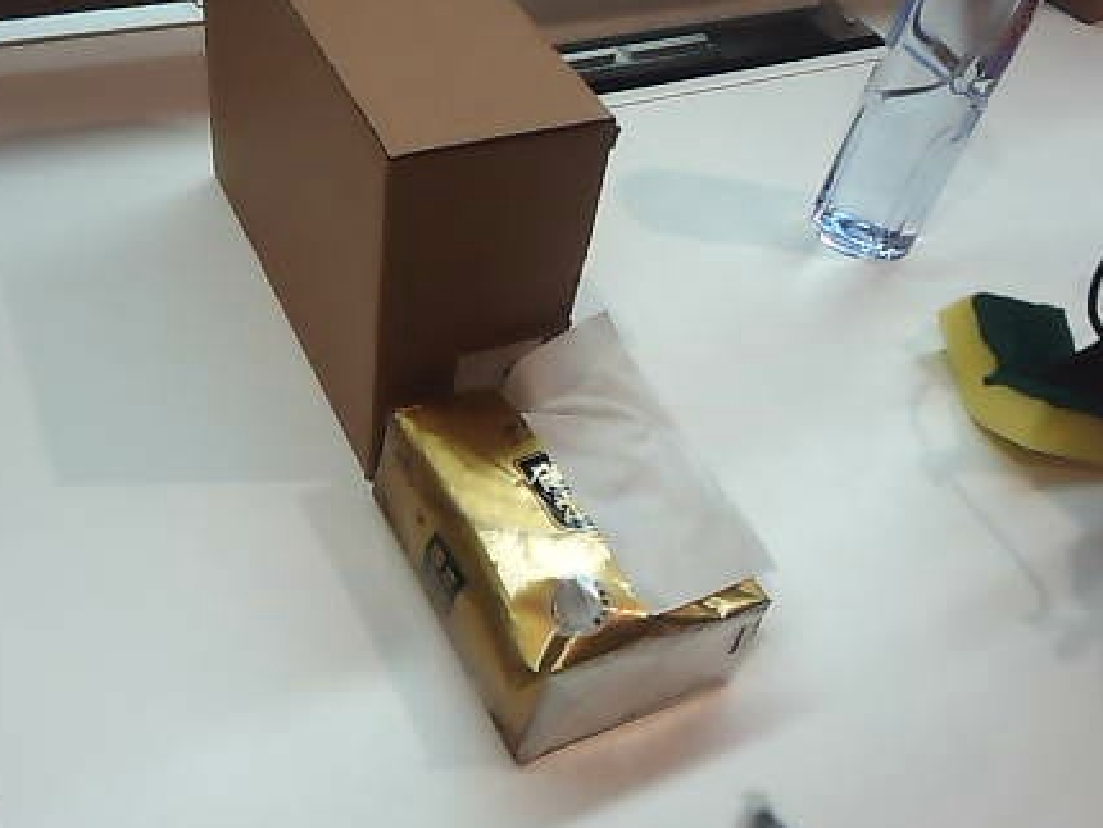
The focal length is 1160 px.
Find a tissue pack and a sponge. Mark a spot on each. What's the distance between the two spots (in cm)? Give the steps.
Tissue pack: pixel (565, 652), depth ≈ 39.8 cm
Sponge: pixel (1004, 344), depth ≈ 58.5 cm
Offset in the image plane ≈ 25.9 cm
Depth offset = 58.5 − 39.8 = 18.7 cm
Straight-line distance = √(offset in the image plane² + depth offset²) = √(25.9² + 18.7²) = 31.9 cm
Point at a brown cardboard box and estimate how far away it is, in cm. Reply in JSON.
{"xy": [411, 152], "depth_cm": 39.2}
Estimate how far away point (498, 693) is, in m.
0.423
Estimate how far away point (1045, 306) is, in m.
0.615
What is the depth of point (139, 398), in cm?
52.8
